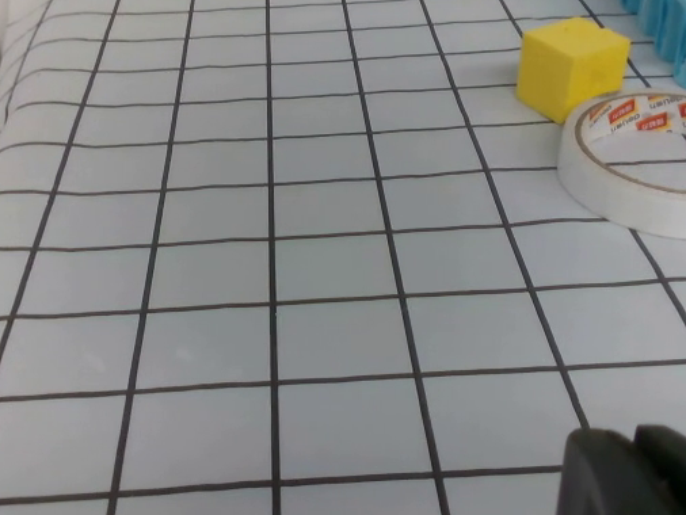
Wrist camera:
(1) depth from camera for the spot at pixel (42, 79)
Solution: 0.480 m
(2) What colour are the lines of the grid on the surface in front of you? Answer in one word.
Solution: Black
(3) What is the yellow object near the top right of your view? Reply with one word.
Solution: Cube
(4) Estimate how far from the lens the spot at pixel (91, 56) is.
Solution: 0.505 m
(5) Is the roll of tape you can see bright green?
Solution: No, the roll of tape is white.
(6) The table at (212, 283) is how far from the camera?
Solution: 0.332 m
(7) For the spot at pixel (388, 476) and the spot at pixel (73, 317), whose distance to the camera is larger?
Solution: the spot at pixel (73, 317)
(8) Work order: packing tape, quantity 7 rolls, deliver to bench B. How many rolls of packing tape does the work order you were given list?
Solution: The work order lists 7 rolls of packing tape.
